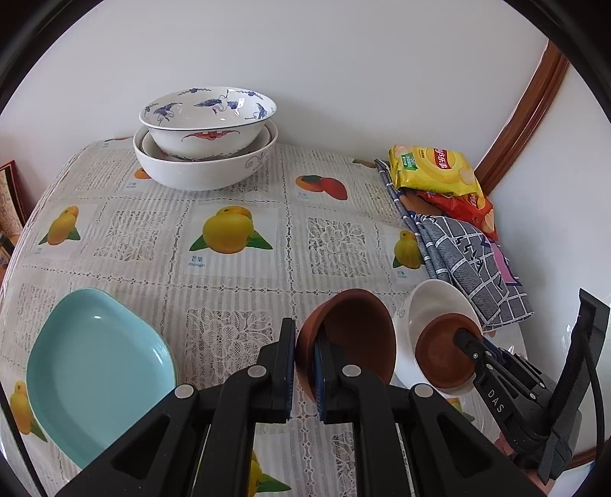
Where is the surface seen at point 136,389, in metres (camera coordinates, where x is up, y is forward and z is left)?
(-0.099, 0.136, 0.133)

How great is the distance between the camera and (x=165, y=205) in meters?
0.249

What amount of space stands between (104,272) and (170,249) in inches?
3.22

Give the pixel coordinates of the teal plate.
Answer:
(96, 366)

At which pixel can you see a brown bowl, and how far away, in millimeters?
(352, 336), 130 millimeters

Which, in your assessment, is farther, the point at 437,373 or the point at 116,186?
the point at 116,186

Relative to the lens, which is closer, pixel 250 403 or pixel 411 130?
pixel 250 403

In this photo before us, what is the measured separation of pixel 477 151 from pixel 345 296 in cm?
64.8

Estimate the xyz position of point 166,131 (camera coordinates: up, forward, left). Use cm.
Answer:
(14.0, 18.5, 14.0)

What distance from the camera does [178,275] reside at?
0.209 metres

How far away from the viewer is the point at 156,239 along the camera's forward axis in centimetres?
22.0

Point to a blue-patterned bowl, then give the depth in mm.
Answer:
(206, 115), 292 mm

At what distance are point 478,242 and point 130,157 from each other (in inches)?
23.75

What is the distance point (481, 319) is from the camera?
22.4cm

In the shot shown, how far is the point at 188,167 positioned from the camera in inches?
8.08

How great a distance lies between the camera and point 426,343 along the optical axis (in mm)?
192

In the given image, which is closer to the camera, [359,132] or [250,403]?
[250,403]

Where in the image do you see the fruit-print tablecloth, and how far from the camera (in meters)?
(230, 237), 0.245 meters

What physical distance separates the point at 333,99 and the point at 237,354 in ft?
1.376

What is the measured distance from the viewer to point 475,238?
0.321m

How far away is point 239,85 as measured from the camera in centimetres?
29.4
